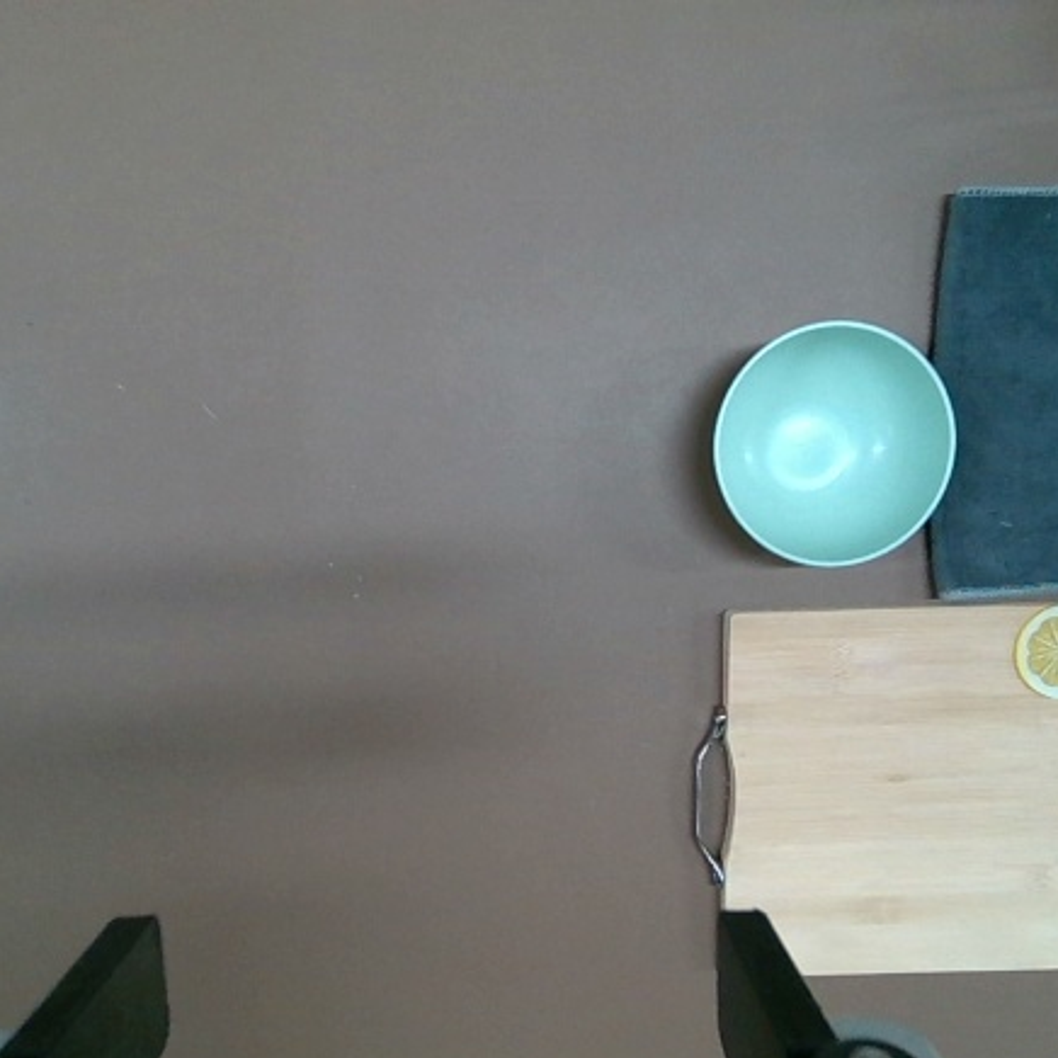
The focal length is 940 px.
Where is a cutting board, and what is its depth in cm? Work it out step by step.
Position in the image: (918, 806)
Endpoints: (990, 605), (990, 969)
Span in pixels = 969 - 605 = 364 px
Physical span: about 23.6 cm
Distance = focal length * physical span / span in pixels = 940 * 23.6 / 364 = 60.9 cm
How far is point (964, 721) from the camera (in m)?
0.58
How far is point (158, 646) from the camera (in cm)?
57.9
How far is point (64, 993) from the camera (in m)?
0.12
